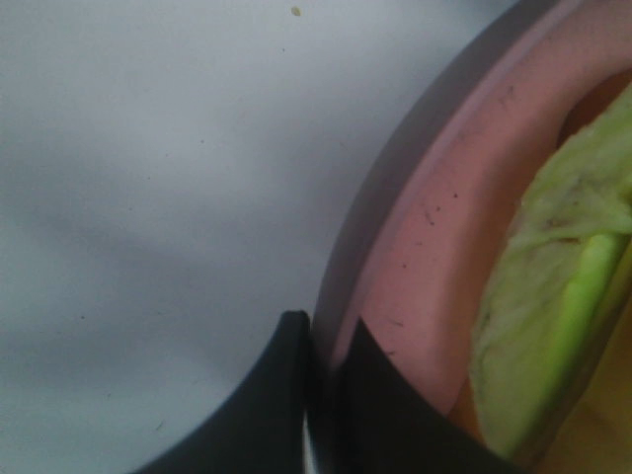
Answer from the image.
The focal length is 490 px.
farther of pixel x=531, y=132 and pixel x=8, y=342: pixel x=8, y=342
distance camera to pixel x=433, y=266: 11 cm
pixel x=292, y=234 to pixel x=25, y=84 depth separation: 6 cm
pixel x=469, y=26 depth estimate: 24 cm
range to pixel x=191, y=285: 23 cm
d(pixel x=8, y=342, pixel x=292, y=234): 13 cm
